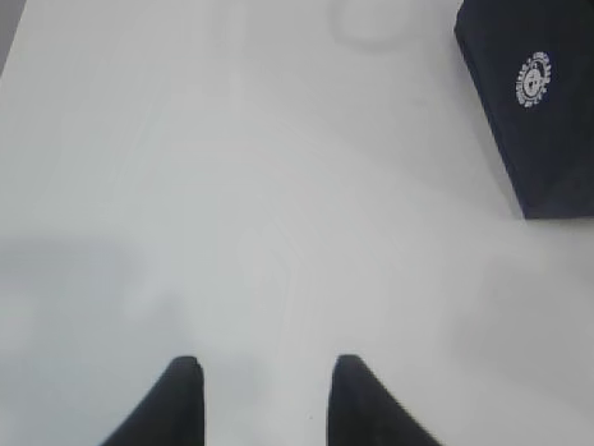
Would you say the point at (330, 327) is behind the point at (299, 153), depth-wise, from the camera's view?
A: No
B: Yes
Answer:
A
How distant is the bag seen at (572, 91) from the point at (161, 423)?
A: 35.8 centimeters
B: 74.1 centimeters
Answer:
A
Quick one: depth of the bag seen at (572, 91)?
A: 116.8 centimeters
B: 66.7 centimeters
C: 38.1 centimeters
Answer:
C
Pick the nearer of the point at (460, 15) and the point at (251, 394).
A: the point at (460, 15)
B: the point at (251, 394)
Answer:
B
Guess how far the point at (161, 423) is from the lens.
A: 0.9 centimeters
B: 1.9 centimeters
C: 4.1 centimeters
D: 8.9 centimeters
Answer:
D
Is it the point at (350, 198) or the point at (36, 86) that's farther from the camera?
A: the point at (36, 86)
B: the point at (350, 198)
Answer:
A
